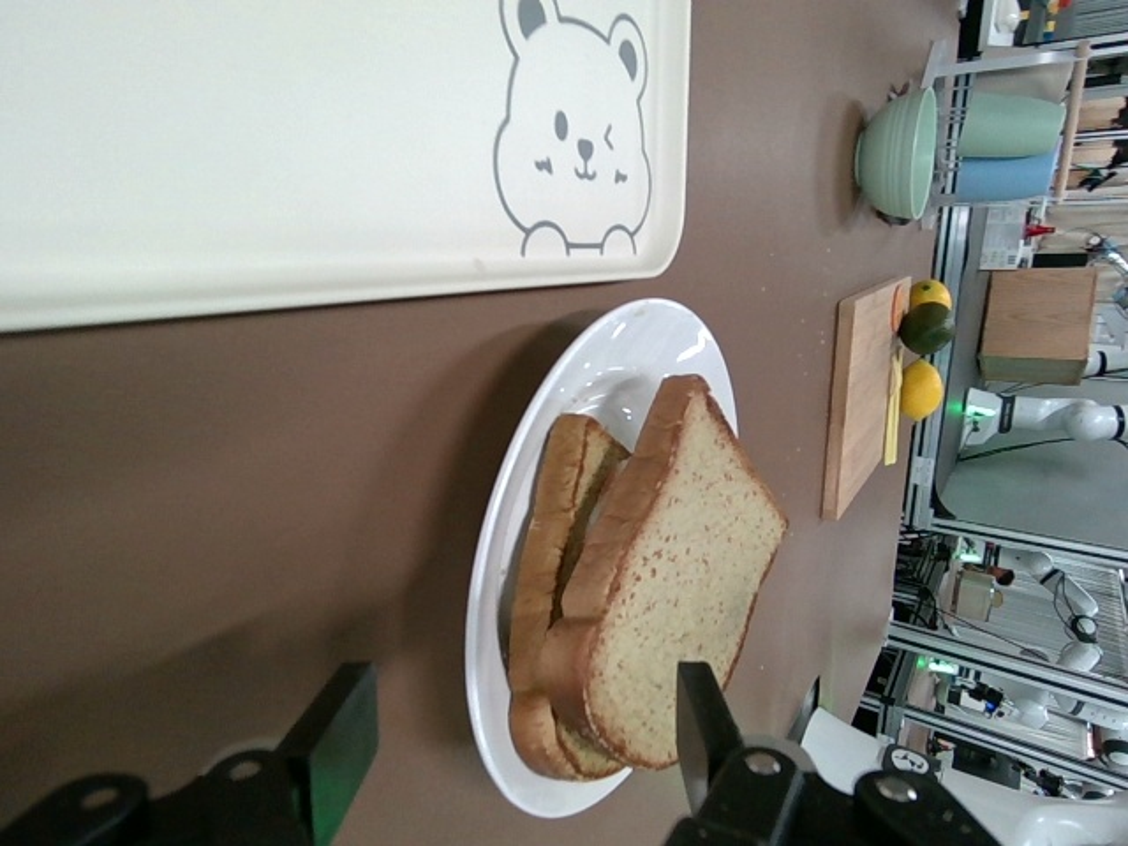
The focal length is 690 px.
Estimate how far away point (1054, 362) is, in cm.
245.9
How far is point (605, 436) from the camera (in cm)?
28.3
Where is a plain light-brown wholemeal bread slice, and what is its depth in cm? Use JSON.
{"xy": [688, 533], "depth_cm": 27.4}
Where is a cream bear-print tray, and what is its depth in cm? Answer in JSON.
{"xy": [214, 157], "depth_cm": 15.8}
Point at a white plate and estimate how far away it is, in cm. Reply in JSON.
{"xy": [608, 374], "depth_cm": 29.0}
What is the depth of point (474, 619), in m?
0.203
